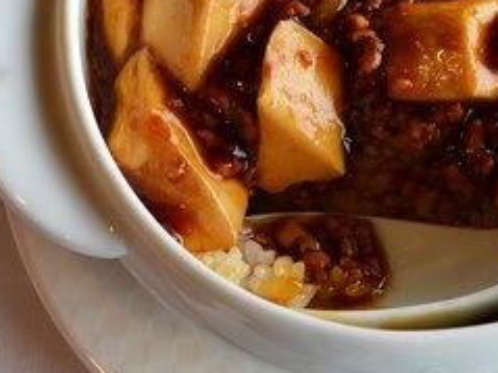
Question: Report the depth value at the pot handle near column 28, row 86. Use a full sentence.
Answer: The range from the camera to the pot handle near column 28, row 86 is 39.8 cm.

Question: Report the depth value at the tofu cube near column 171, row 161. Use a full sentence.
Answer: The range from the camera to the tofu cube near column 171, row 161 is 39.2 cm.

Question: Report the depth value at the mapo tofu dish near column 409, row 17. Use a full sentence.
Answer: The range from the camera to the mapo tofu dish near column 409, row 17 is 39.8 cm.

